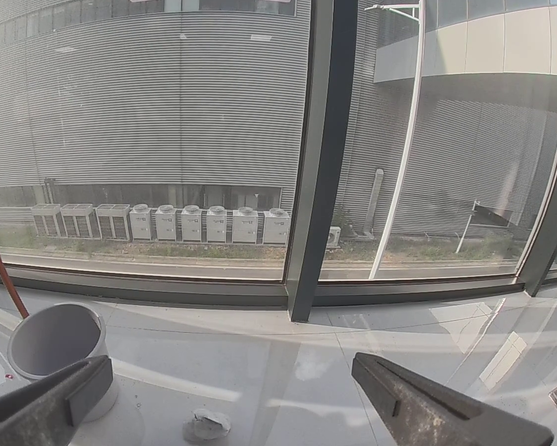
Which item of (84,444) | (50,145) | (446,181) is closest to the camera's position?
(84,444)

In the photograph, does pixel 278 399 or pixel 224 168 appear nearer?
pixel 278 399

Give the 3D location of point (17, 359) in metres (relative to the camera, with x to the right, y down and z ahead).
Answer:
(-0.516, 0.278, 0.314)

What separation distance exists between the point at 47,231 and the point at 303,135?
1009 mm

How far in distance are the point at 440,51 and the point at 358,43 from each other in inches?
12.13

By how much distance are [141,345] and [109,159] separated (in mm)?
601

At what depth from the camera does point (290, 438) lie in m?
0.49

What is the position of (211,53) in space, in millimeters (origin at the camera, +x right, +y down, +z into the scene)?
(-172, -482, 641)

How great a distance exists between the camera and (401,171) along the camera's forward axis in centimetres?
86.6

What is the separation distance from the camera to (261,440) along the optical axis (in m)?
0.48

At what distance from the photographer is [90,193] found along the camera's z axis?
0.74 metres

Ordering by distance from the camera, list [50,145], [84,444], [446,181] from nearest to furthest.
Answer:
1. [84,444]
2. [50,145]
3. [446,181]

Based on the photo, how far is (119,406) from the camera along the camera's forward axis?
472mm

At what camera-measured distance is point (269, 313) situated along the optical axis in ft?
2.91

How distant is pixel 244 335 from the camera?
0.78 m

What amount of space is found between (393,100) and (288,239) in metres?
0.58

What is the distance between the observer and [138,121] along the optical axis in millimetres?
680

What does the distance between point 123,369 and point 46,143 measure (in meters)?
0.78

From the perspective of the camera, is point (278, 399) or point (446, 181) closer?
point (278, 399)

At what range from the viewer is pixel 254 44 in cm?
65.1

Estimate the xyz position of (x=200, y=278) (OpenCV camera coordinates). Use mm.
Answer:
(-291, 207, 925)

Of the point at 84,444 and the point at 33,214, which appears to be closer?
the point at 84,444

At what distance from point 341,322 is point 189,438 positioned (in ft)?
2.03
